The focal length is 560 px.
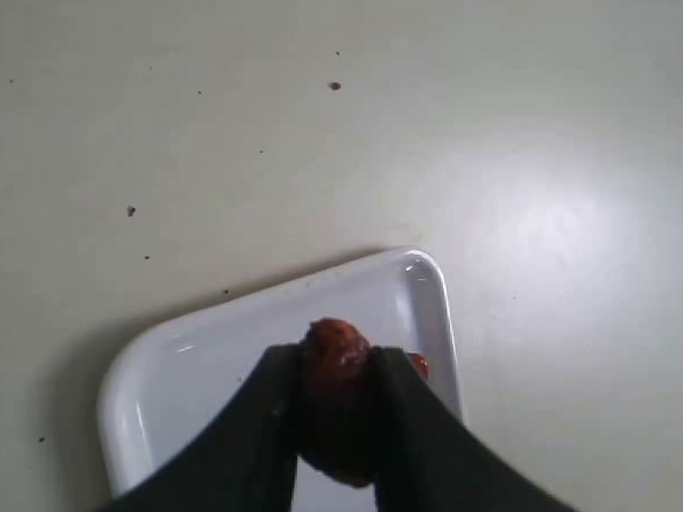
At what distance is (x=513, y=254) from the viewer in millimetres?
397

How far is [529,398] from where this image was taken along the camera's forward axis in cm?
40.5

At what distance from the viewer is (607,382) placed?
18.66 inches

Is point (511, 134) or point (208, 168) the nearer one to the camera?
point (208, 168)

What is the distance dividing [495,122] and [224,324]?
238 millimetres

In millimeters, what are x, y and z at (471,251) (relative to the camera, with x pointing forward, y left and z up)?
(367, -84, 3)

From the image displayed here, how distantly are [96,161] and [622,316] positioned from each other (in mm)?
441

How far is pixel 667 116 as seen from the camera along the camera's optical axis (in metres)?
0.556

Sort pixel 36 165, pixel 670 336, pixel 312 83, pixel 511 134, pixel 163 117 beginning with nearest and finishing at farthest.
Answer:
pixel 36 165 < pixel 163 117 < pixel 312 83 < pixel 511 134 < pixel 670 336

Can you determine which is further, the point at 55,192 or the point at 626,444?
the point at 626,444

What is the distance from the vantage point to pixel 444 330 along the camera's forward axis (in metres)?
0.344

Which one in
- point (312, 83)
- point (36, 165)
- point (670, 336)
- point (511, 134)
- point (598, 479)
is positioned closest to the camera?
point (36, 165)

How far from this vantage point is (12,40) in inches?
8.03

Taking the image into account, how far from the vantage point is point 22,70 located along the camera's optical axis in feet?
0.676

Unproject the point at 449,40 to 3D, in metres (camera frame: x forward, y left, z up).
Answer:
(0.356, -0.068, 0.136)

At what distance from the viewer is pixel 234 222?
260mm

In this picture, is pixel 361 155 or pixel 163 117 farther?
pixel 361 155

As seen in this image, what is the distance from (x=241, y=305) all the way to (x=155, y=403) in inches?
2.15

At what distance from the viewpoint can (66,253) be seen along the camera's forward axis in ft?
0.706

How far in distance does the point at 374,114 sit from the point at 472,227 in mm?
105

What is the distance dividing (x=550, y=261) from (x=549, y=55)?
0.509ft

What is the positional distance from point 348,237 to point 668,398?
0.415 metres

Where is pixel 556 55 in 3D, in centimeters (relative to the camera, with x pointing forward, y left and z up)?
(43.3, -16.4, 15.3)
